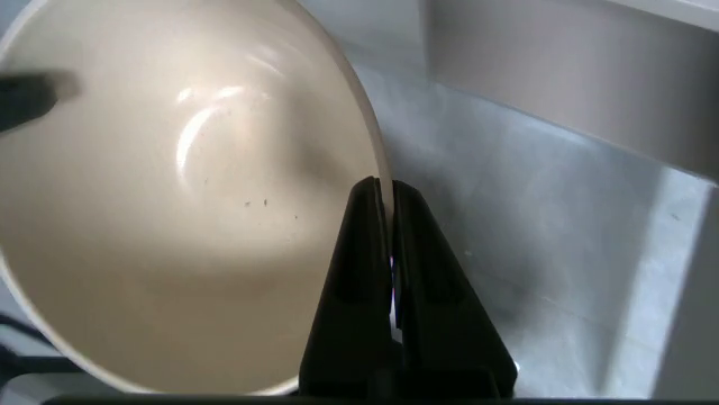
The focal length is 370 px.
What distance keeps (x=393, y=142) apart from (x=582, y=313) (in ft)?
1.419

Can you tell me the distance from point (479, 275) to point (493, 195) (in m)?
0.142

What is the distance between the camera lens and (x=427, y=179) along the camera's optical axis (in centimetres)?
66.5

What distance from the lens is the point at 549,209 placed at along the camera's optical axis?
617 millimetres

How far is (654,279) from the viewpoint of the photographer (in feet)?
1.906

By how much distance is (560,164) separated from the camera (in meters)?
0.612

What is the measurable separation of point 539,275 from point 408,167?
292mm

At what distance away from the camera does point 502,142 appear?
633 mm

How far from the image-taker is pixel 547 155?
0.616 metres

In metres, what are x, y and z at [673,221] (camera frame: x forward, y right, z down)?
(0.574, 0.499, 0.032)

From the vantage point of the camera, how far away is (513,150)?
2.063 ft

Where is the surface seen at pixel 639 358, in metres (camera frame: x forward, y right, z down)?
(0.586, 0.456, 0.253)

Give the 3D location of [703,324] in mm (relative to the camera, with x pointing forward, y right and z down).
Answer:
(434, 413, 147)

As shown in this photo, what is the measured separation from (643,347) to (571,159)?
323 mm

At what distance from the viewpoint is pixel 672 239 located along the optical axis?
575 mm

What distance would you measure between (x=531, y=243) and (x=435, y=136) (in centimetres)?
24.8

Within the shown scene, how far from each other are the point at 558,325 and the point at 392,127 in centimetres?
44.6

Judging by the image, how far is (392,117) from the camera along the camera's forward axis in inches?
26.71
